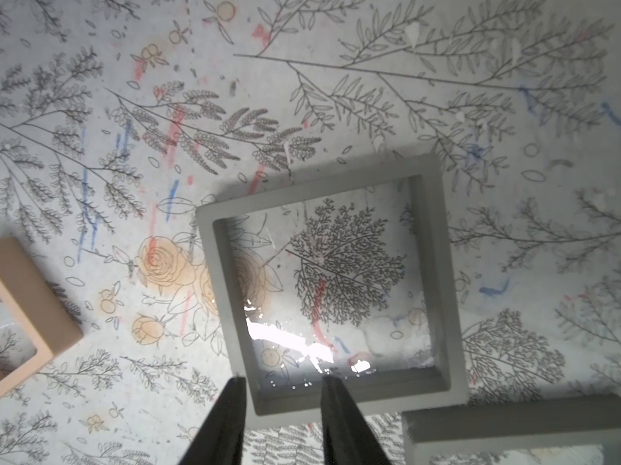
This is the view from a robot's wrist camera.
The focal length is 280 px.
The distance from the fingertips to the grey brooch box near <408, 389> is 3.0 in.
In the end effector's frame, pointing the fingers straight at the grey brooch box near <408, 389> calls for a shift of 2.4 in to the right and 1.5 in down.
